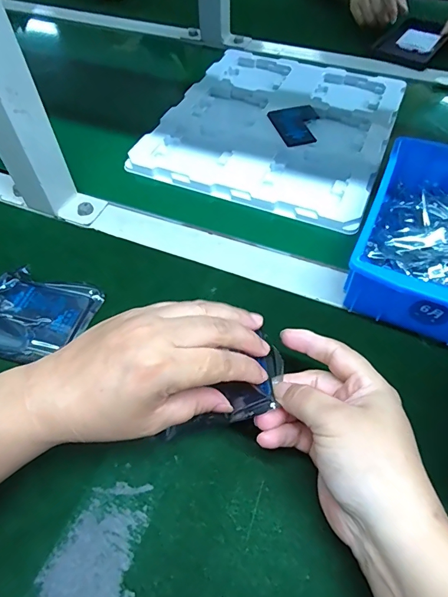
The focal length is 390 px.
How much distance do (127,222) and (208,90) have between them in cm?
27.7

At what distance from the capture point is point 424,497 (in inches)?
7.34

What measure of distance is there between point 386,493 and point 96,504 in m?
0.182

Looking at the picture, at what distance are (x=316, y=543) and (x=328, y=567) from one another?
0.045ft

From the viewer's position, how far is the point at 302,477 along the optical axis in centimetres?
26.8

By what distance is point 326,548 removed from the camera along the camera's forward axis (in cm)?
24.4

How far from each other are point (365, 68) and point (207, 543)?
0.663 metres

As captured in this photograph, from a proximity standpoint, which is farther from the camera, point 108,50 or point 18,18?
point 108,50

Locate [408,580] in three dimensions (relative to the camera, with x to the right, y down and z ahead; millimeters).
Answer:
(82, 126, 177)

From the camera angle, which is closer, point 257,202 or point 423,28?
point 257,202

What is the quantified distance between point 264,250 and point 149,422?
22.8 cm

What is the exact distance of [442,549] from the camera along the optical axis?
0.173 m

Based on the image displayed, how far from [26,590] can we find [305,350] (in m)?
0.224

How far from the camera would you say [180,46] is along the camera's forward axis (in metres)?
1.127

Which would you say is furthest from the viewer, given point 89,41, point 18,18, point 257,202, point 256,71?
point 89,41

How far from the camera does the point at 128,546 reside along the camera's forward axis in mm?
247

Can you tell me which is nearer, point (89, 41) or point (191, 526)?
point (191, 526)

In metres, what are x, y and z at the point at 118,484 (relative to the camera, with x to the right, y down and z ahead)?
(-0.071, 0.127, 0.268)

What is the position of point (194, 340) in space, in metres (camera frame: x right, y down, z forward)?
(-0.016, 0.024, 0.222)

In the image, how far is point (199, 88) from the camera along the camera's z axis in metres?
0.569

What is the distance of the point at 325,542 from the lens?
0.246 m

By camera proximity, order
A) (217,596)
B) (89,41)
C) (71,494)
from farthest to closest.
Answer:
(89,41), (71,494), (217,596)

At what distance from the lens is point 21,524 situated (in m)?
0.255
